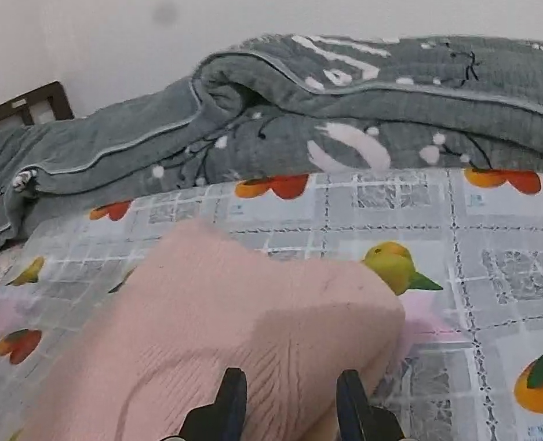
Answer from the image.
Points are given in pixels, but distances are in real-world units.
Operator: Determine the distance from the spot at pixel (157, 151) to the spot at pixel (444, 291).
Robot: Approx. 41.8 centimetres.
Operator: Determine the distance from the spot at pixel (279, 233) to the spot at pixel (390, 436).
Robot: Approx. 28.1 centimetres.
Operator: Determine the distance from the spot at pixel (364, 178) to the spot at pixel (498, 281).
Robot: Approx. 16.4 centimetres.
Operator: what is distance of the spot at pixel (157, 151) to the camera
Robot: Approx. 49.9 centimetres.
